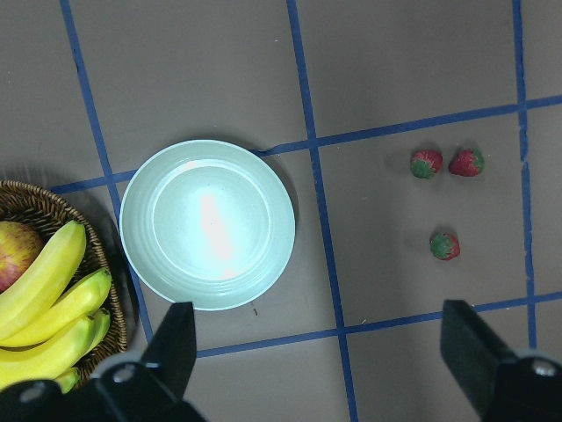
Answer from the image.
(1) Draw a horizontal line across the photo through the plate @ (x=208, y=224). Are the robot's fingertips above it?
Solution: no
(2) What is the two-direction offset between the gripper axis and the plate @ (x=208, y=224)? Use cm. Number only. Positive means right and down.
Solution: (-11, 4)
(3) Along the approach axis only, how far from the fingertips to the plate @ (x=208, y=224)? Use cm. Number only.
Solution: 31
